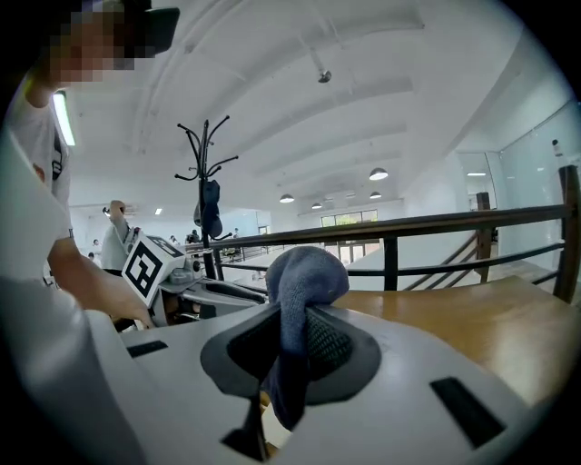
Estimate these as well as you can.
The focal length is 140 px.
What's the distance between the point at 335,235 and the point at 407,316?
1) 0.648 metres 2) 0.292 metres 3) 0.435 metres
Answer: 3)
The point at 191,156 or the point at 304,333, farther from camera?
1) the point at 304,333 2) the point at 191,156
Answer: 2)
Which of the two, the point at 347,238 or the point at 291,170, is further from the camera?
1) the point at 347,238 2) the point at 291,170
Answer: 2)
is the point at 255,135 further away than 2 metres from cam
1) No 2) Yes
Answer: 2)
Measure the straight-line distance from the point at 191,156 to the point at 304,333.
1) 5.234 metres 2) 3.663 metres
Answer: 1)
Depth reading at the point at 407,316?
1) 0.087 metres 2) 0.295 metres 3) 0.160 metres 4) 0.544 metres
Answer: 2)
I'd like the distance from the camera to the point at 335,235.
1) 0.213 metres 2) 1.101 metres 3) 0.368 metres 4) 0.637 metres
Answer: 4)
